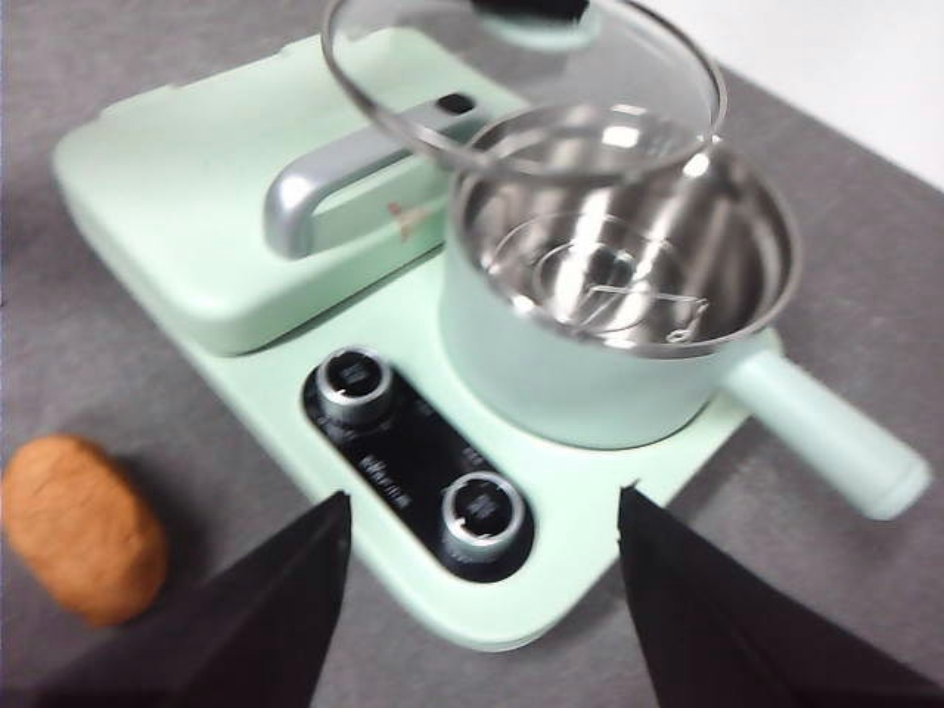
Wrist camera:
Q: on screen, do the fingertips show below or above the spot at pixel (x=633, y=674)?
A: above
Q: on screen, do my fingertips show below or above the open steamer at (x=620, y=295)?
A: below
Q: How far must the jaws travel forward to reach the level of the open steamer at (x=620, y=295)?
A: 23.7 cm
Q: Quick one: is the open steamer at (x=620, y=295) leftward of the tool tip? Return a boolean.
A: false
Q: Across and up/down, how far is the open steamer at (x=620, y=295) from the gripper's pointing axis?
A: 7.2 cm right and 2.8 cm down
